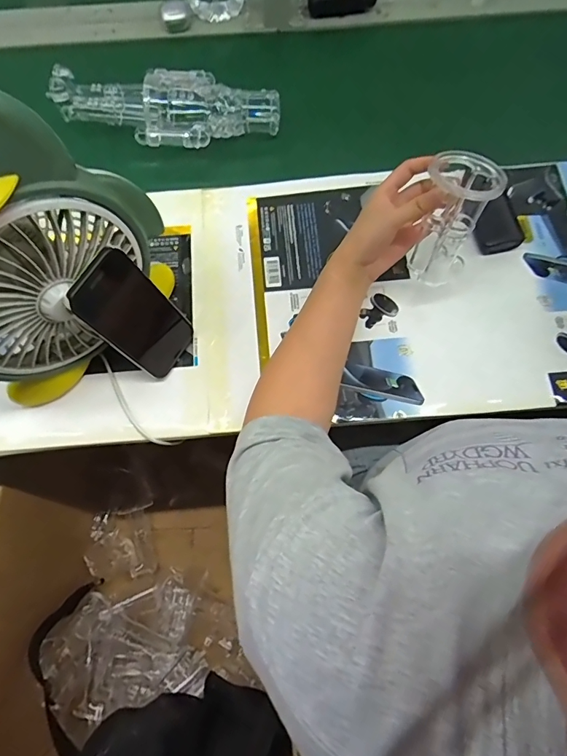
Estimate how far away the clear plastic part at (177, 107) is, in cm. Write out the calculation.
Endpoints: (45, 95), (280, 107)
Real size ≈ 32.7 cm
Apparent size = √((280 - 45)² + (107 - 95)²) = 235 px
Focal length ≈ 430 px
Depth = focal length · real size / apparent size = 430 · 32.7 / 235 = 59.8 cm
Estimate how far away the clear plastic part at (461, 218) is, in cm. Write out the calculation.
Endpoints: (490, 159), (412, 278)
Real size ≈ 14.7 cm
Apparent size = √((490 - 412)² + (278 - 159)²) = 142 px
Depth = focal length · real size / apparent size = 430 · 14.7 / 142 = 44.5 cm
